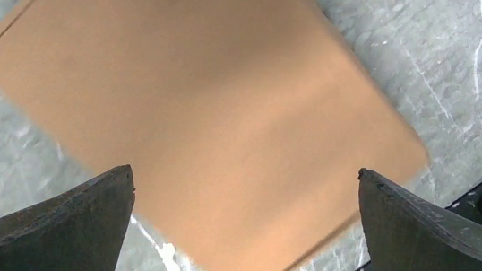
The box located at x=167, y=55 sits 25 cm from the camera.
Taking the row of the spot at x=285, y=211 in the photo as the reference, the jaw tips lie above it.
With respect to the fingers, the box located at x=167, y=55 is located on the left.
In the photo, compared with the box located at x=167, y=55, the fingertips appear lower.
